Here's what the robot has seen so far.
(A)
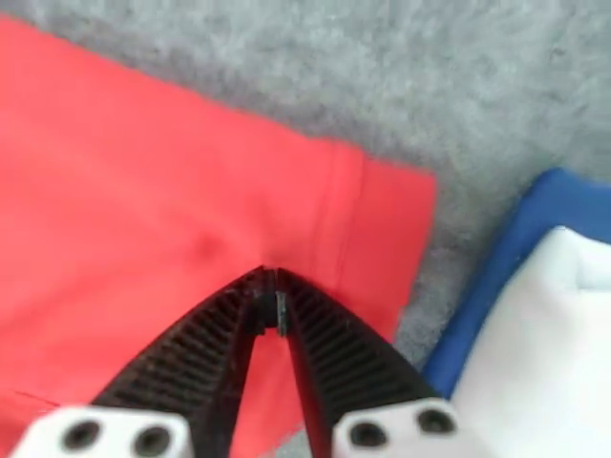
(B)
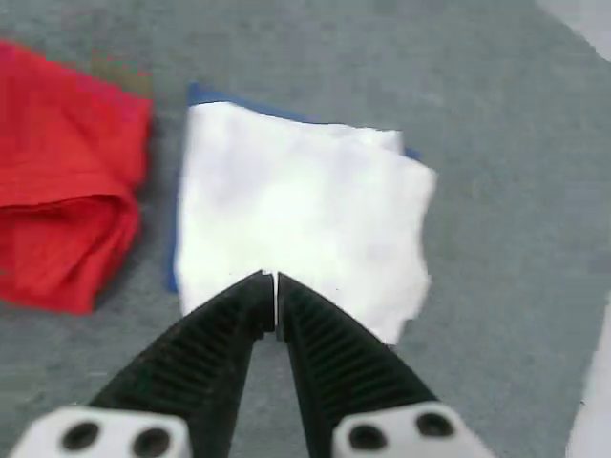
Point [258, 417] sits 316 millimetres from the camera.
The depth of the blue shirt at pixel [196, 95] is 289 millimetres.
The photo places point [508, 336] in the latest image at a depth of 395 millimetres.
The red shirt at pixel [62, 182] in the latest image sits 253 millimetres from the camera.
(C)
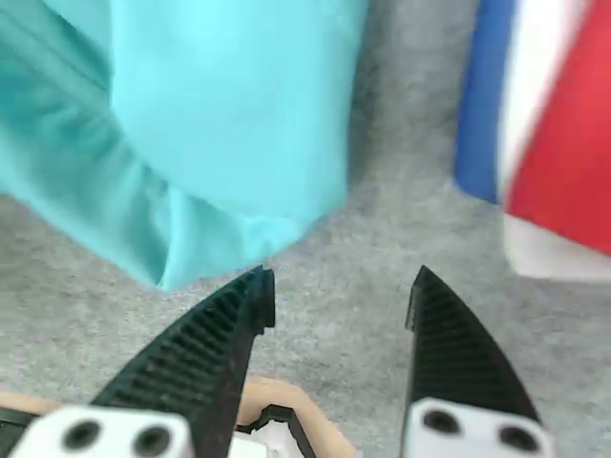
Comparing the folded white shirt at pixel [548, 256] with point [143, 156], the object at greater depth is point [143, 156].
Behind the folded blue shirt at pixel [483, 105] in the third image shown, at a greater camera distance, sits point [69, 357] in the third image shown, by 101 millimetres.
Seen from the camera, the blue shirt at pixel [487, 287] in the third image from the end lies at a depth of 119 millimetres.
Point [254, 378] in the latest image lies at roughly 222 millimetres from the camera.
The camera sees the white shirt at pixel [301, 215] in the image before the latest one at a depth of 286 millimetres.
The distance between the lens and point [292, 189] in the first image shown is 113 millimetres.
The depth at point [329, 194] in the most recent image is 156 millimetres.
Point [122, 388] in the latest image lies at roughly 85 millimetres from the camera.
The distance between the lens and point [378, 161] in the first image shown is 112 millimetres.
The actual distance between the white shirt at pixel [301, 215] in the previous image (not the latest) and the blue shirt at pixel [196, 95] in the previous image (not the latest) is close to 106 millimetres.
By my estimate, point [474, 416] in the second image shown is 383 millimetres from the camera.
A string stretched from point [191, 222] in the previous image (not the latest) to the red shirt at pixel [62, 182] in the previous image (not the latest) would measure 77 millimetres.
